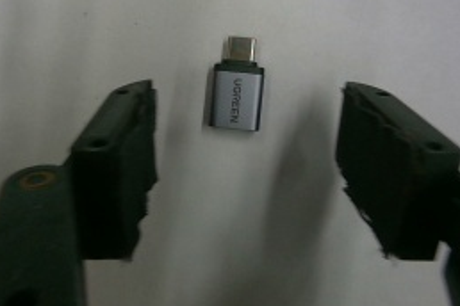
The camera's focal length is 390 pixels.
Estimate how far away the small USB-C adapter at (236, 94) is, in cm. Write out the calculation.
Actual size ≈ 2.6 cm
Opposite edges: (233, 129), (242, 38)
Apparent size = √((242 − 233)² + (129 − 38)²) = 91 px
Distance = focal length × actual size ÷ apparent size = 390 × 2.6 ÷ 91 = 11.1 cm
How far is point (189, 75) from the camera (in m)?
0.117
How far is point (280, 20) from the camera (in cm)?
11.6
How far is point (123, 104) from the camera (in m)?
0.084
